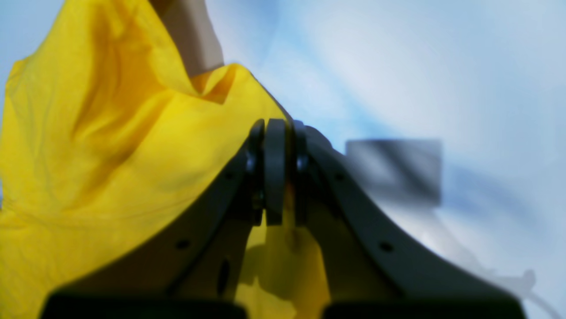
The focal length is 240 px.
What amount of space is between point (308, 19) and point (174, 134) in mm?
93

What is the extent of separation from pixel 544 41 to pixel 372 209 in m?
0.105

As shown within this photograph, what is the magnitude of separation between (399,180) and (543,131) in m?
0.059

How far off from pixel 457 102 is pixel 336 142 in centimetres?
5.6

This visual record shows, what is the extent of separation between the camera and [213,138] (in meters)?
0.130

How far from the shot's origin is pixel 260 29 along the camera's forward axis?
0.126 meters

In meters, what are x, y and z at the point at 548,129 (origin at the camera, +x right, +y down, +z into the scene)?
(0.110, -0.013, 0.099)

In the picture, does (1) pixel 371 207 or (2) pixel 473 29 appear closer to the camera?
(1) pixel 371 207

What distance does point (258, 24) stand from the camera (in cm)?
12.6

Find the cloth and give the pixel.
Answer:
[88,155]

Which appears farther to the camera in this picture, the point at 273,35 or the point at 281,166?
the point at 273,35

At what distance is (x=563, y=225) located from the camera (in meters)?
0.100

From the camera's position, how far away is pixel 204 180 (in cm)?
13.2

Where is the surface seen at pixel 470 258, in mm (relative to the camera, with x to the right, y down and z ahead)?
(87, 46, 112)

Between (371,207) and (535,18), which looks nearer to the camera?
(371,207)

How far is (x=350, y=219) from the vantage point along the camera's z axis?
0.213 feet

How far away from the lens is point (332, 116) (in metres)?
0.122

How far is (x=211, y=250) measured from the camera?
0.060m
